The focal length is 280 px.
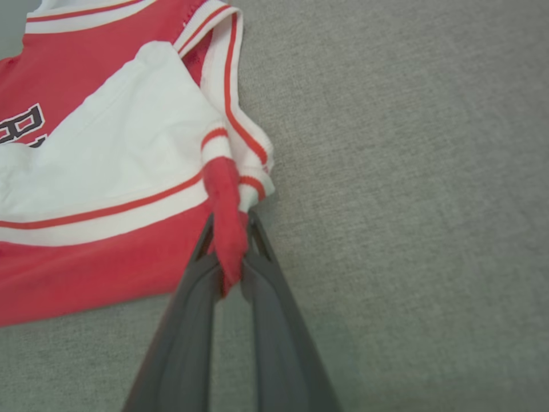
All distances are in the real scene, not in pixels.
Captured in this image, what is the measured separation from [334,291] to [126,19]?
0.706ft

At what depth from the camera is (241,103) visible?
15.1cm

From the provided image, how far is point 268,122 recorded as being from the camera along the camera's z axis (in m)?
0.14

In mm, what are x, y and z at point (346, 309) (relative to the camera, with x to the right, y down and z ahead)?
(29, 42, 118)

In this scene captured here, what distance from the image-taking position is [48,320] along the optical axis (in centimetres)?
12.9

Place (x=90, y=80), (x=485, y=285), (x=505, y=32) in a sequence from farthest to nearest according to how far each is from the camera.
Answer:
(x=90, y=80)
(x=505, y=32)
(x=485, y=285)

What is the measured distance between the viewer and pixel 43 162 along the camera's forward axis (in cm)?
14.7

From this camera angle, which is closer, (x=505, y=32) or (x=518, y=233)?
(x=518, y=233)

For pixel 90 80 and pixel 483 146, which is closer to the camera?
pixel 483 146

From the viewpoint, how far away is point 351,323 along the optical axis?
0.12 meters

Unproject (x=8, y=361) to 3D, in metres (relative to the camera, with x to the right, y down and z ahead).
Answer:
(-0.142, 0.084, 0.127)

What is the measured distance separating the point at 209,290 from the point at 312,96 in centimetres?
11.4

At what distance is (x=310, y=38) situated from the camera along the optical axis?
15.9cm

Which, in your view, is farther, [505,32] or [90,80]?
[90,80]

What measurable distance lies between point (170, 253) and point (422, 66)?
152mm

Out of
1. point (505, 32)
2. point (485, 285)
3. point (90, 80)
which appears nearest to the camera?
point (485, 285)

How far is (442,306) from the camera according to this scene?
0.377ft

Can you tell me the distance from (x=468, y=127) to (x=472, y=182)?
0.03 metres

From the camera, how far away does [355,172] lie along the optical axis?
0.13 m

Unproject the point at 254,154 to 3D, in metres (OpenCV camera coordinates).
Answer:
(-0.010, -0.024, 0.128)

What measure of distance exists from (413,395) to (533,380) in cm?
4.2

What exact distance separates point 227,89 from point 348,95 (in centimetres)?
6.3

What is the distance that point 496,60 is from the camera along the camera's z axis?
141 mm
